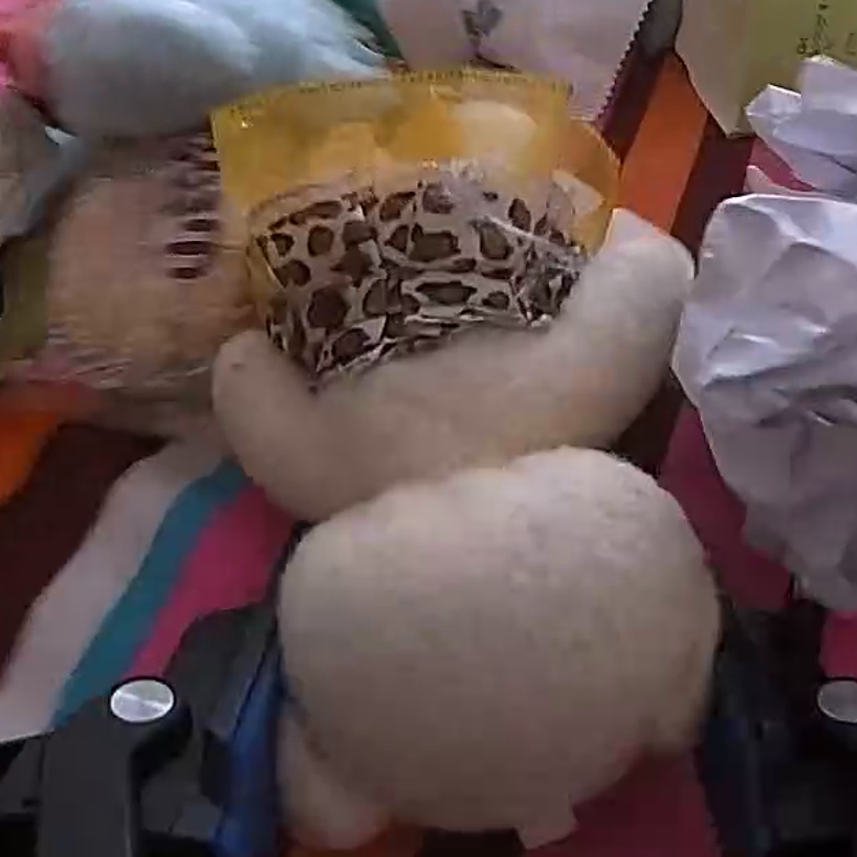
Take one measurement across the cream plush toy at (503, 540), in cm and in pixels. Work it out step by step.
Actual span ≈ 4.7 cm
Edge pixels: (282, 579), (680, 510)
Span in pixels = sqrt((680 - 282)^2 + (579 - 510)^2) = 404 px
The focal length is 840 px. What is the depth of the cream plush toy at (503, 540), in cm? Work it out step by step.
Distance = focal length * actual span / span in pixels = 840 * 4.7 / 404 = 9.8 cm
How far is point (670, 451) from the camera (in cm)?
13.5
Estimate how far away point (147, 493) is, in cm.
13.4
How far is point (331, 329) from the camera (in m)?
0.10
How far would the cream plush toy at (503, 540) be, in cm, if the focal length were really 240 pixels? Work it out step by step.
Distance = focal length * actual span / span in pixels = 240 * 4.7 / 404 = 2.8 cm
